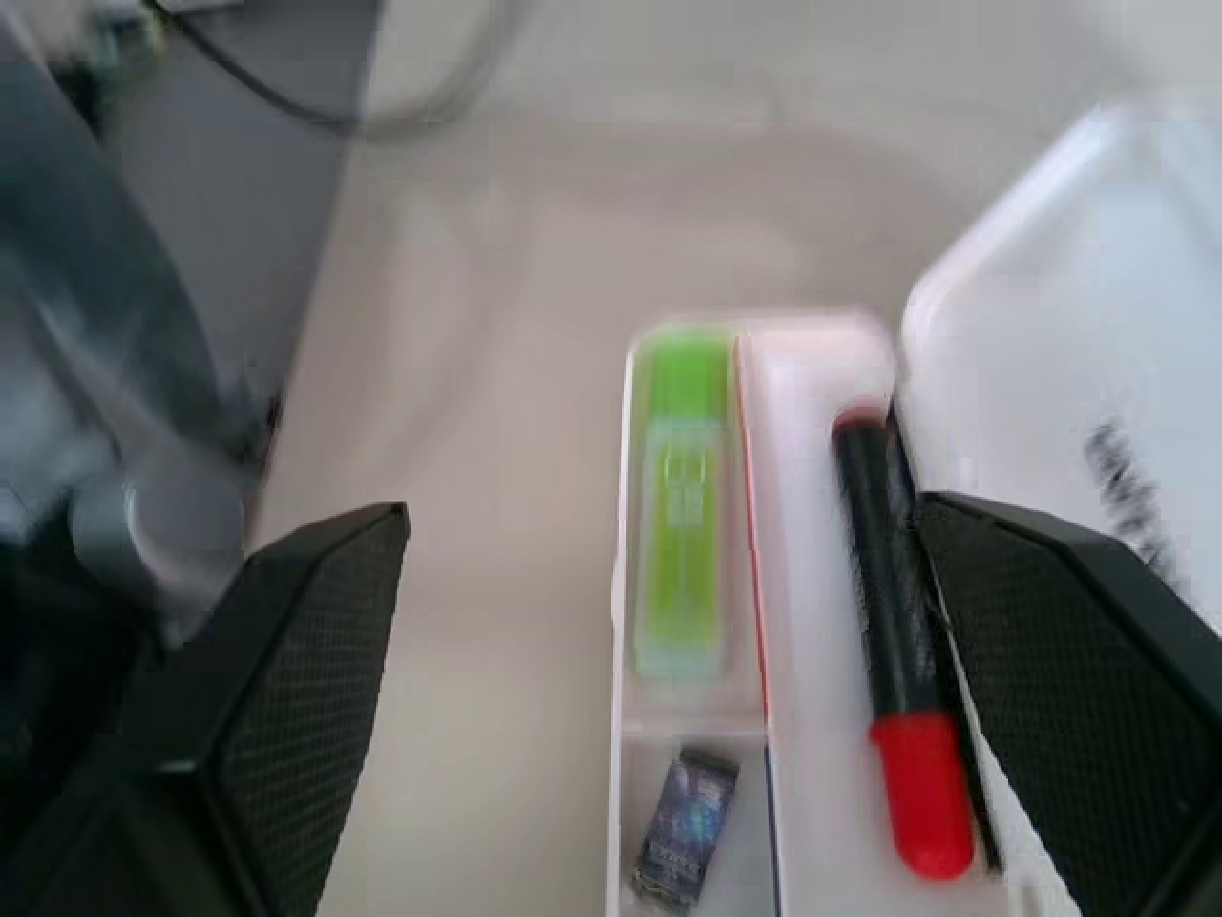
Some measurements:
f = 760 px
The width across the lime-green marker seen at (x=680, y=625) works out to 2.4 centimetres.
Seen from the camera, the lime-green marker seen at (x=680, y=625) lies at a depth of 20.1 centimetres.
